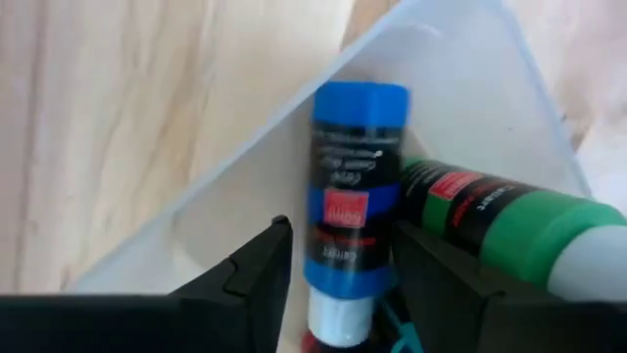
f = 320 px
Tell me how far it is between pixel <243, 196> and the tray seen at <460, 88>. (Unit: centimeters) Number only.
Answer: 8
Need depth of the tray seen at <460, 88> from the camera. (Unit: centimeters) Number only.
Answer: 10
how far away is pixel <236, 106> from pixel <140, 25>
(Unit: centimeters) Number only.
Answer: 3
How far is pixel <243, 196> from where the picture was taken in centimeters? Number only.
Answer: 11
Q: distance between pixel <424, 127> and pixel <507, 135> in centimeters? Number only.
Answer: 3
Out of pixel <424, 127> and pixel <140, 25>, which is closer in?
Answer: pixel <140, 25>
